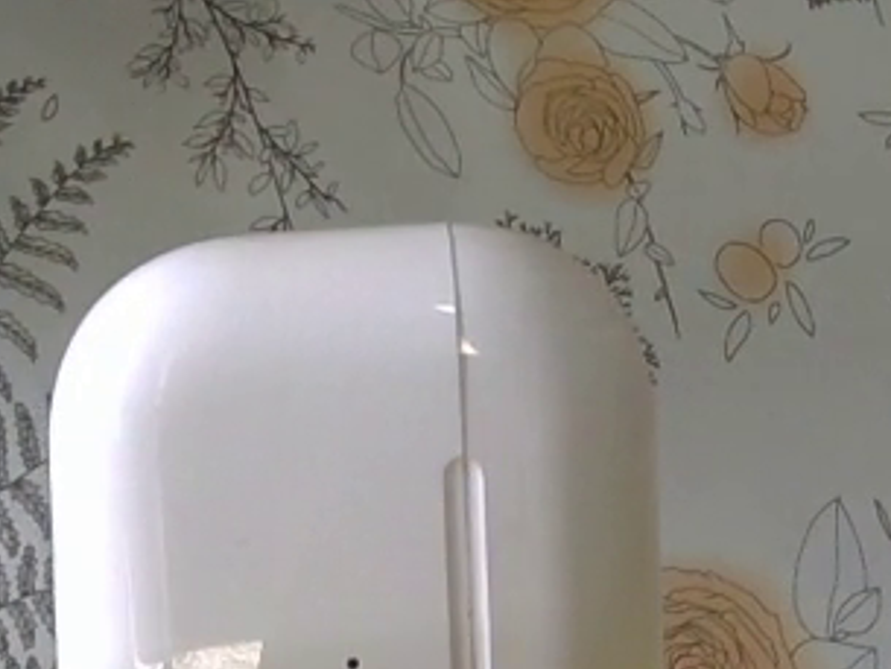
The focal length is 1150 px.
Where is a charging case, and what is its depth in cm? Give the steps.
Pixel: (360, 620)
Opposite edges: (60, 653), (659, 628)
Size in the image = √((659 − 60)² + (653 − 628)²) = 600 px
Real size ≈ 4.2 cm
Depth = focal length × real size ÷ size in the image = 1150 × 4.2 ÷ 600 = 8.1 cm
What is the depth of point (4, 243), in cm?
20.1
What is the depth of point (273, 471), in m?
0.078
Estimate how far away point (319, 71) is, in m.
0.218
